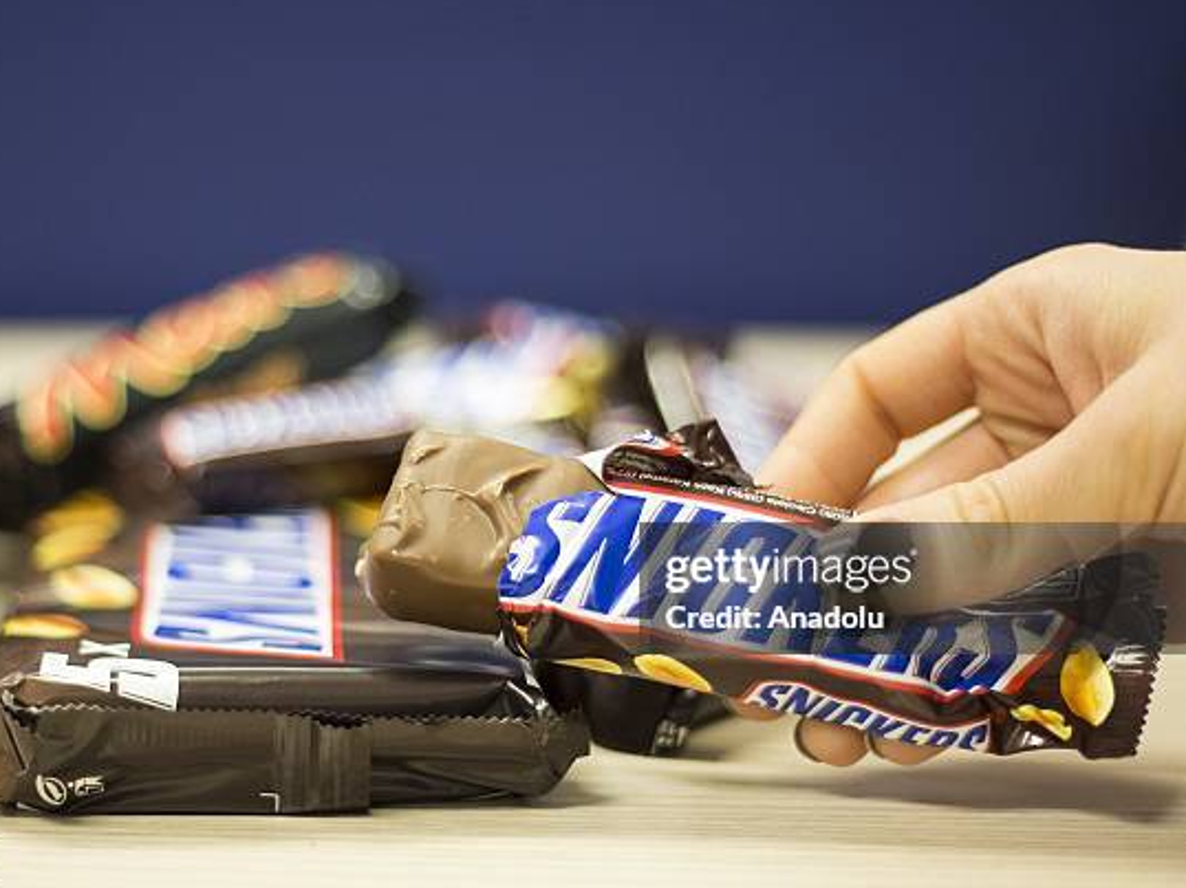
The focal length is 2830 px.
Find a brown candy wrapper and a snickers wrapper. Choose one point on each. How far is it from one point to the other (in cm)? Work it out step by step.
Brown candy wrapper: pixel (243, 679), depth ~ 49.7 cm
Snickers wrapper: pixel (790, 622), depth ~ 47.8 cm
Difference in the image plane ~ 9.5 cm
Depth difference = 49.7 - 47.8 = 1.9 cm
Straight-line distance = sqrt(difference in the image plane**2 + depth difference**2) = sqrt(9.5**2 + 1.9**2) = 9.7 cm
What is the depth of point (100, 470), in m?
0.641
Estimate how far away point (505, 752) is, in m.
0.497
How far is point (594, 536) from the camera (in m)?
0.481
